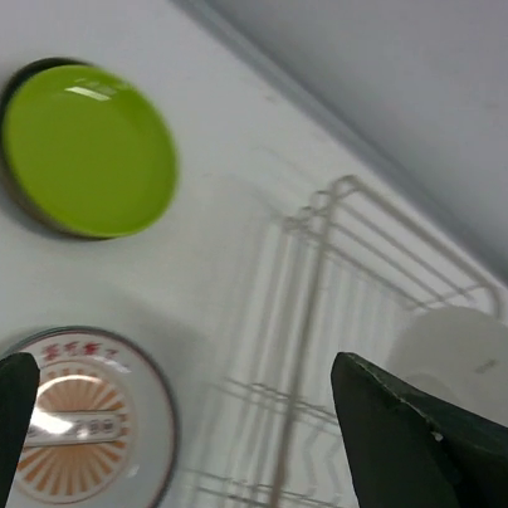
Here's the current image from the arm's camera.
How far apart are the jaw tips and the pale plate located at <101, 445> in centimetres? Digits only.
28.2
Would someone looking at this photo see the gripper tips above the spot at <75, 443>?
yes
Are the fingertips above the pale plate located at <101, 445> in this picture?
yes
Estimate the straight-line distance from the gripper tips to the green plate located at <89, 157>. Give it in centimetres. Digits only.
32.0
